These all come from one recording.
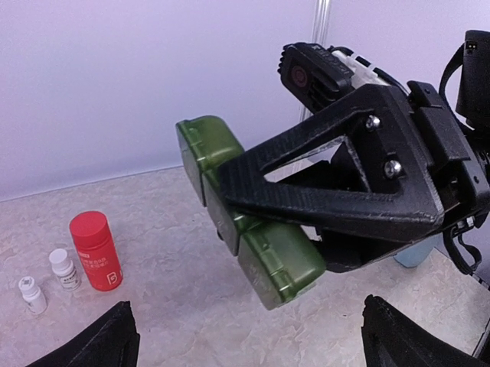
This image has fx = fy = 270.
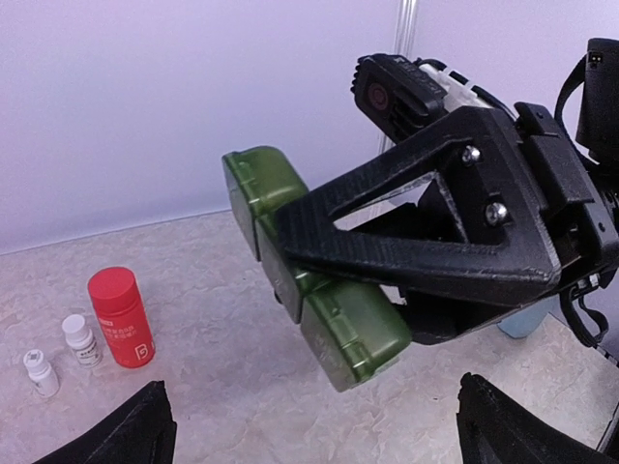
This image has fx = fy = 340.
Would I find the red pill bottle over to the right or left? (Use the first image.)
Left

